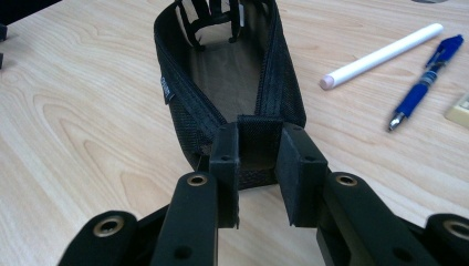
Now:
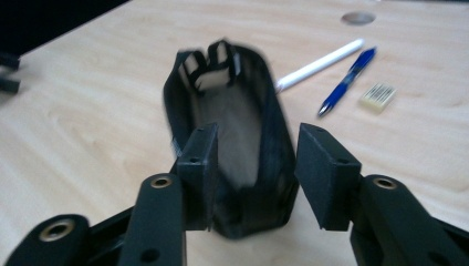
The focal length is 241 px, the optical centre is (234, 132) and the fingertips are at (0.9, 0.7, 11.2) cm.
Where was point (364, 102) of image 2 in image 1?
[456, 114]
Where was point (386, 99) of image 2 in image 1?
out of view
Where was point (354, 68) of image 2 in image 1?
[434, 62]
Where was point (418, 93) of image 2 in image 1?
out of view
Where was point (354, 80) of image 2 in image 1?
[435, 80]
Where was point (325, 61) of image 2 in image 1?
[391, 50]
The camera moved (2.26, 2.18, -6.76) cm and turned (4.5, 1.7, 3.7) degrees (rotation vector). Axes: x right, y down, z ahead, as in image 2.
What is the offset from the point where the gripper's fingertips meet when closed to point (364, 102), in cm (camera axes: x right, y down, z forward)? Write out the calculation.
Match in image 1: (456, 114)
Lens distortion: small
Corrected for the turn = (456, 114) rotated by (-4.5, -1.7, -3.7) degrees = (441, 120)
Shift in x = 441 - 364 = 77 px
Pixels from centre = 441 - 234 = 207 px
Depth = (focal length * move right - pixels from centre * move ahead) / shift = (241 * 2.26 - 207 * (-6.76)) / 77 = (544.66 - (-1399.32)) / 77 = 1943.98 / 77 = 25.2 cm
Right of the camera = (x - centre x) * depth / focal length = (364 - 234) * 25.2 / 241 = 13.6 cm
Down from the camera = (y - centre y) * depth / focal length = (102 - 132) * 25.2 / 241 = -3.1 cm
From the fingertips = (right, down, depth) - fingertips = (13.6, -3.1, 25.2) - (0.9, 0.7, 11.2) = (12.7, -3.8, 14.0) cm
Is that point where the fingertips would close? no
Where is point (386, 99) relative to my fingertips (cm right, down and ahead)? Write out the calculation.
Match in image 1: out of view, so can't triangulate
Depth by eye ~ 24.2 cm
Right of the camera ~ 15.4 cm
Down from the camera ~ -3.4 cm
From the fingertips = (right, down, depth) - fingertips = (15.4, -3.4, 24.2) - (0.9, 0.7, 11.2) = (14.5, -4.1, 13.0) cm
Is that point where the fingertips would close? no
